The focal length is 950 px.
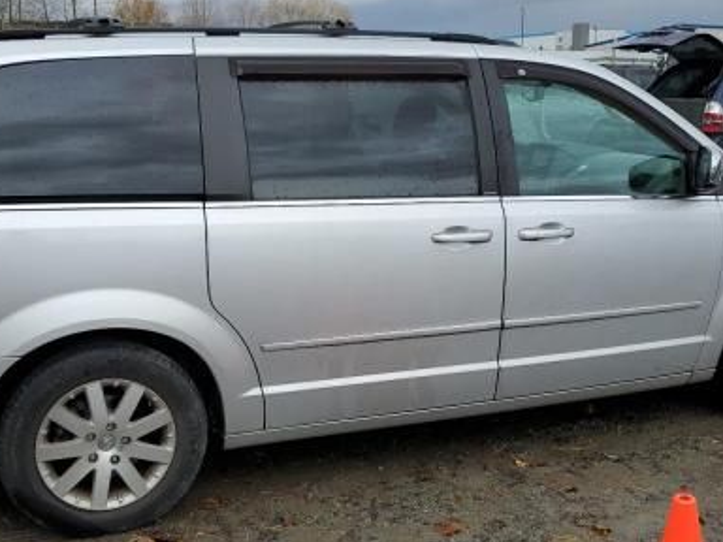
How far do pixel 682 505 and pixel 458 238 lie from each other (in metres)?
1.44

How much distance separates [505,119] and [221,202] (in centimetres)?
132

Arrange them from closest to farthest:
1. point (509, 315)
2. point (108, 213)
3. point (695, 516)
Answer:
point (695, 516) < point (108, 213) < point (509, 315)

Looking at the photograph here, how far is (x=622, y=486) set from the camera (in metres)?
4.05

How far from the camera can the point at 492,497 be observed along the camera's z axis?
3.92 meters

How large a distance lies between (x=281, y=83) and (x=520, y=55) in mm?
1132

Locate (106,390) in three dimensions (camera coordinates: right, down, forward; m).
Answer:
(-0.92, 0.43, 3.38)

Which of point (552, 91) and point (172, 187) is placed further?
point (552, 91)

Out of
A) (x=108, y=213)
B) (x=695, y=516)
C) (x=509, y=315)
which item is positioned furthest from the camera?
(x=509, y=315)

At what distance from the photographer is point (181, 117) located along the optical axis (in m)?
3.53

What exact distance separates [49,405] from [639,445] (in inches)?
107

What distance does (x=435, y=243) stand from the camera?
3.81 metres

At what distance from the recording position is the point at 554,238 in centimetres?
406

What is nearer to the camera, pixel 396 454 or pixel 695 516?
pixel 695 516

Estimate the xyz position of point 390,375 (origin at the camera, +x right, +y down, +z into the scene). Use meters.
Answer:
(0.12, 0.42, 3.84)

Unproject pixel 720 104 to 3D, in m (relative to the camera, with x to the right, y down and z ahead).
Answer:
(4.48, -2.08, 12.35)

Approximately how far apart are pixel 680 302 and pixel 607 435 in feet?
2.40

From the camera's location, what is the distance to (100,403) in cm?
336

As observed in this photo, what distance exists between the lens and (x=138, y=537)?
3484 millimetres

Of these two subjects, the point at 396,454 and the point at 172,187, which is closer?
the point at 172,187

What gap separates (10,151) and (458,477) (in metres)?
2.26

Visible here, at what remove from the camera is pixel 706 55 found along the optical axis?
40.1ft

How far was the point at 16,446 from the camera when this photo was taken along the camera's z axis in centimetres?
326
